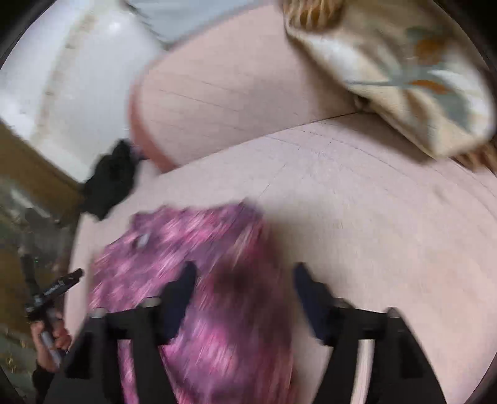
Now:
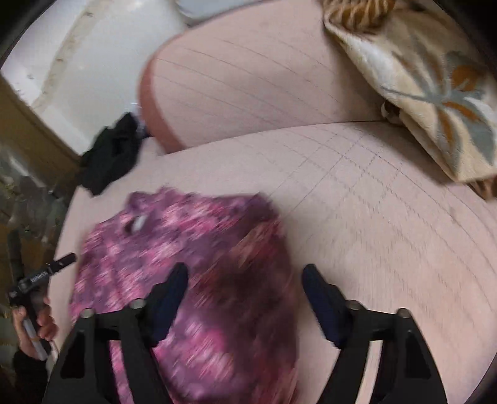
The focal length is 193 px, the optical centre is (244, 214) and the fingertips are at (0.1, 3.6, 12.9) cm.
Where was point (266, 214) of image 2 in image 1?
[253, 218]
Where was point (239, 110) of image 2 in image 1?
[222, 124]
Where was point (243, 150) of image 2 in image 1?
[229, 161]
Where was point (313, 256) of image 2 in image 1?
[301, 254]
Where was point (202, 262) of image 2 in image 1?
[203, 266]
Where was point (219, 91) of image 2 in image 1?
[201, 109]
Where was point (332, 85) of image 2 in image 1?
[304, 87]
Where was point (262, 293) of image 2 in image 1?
[256, 292]
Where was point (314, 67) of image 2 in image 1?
[284, 73]
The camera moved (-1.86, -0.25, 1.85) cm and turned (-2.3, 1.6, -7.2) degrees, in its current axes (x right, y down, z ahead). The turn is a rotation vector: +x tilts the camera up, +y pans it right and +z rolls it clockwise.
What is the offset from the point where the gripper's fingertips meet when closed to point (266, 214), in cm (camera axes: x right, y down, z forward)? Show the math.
Same point in image 1: (253, 218)
Lens distortion: small
Corrected for the turn = (253, 218) rotated by (2.3, -1.6, 7.2) degrees = (248, 211)
Parallax in x = 248 - 266 = -18 px
Pixels from centre = 248 - 244 = 4 px
Depth = (focal length × move right - pixels from centre × move ahead) / parallax = (193 × (-1.86) - 4 × 1.85) / (-18) = (-358.98 - 7.4) / (-18) = -366.38 / (-18) = 20.4 cm
Right of the camera = (x - centre x) × depth / focal length = (266 - 244) × 20.4 / 193 = 2.3 cm
Down from the camera = (y - centre y) × depth / focal length = (214 - 214) × 20.4 / 193 = 0.0 cm
From the fingertips = (right, down, depth) - fingertips = (2.3, 0.0, 20.4) - (0.1, 3.6, 12.9) = (2.2, -3.6, 7.5) cm
Between the fingers? no
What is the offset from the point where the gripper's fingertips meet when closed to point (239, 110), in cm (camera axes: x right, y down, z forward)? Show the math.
Same point in image 1: (222, 124)
Lens distortion: too large to triangulate
Depth by eye ≈ 27.4 cm
Right of the camera ≈ -0.7 cm
Down from the camera ≈ -16.5 cm
From the fingertips = (right, down, depth) - fingertips = (-0.7, -16.5, 27.4) - (0.1, 3.6, 12.9) = (-0.8, -20.1, 14.5) cm
Between the fingers? no
